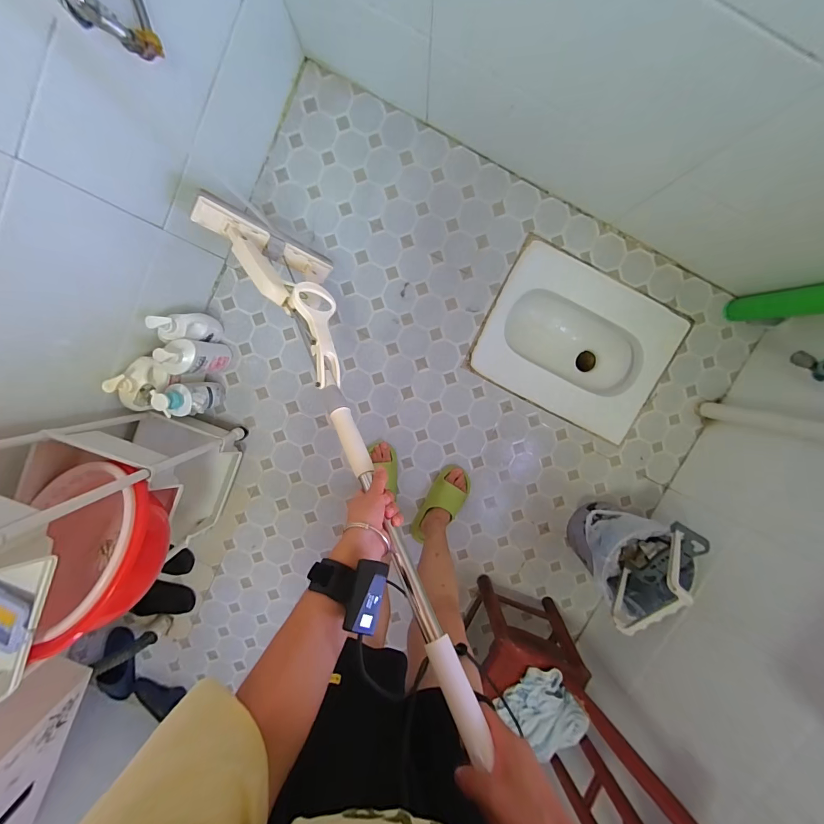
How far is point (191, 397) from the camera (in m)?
0.933
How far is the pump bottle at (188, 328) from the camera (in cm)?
94.8
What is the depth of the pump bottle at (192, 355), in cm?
95.2
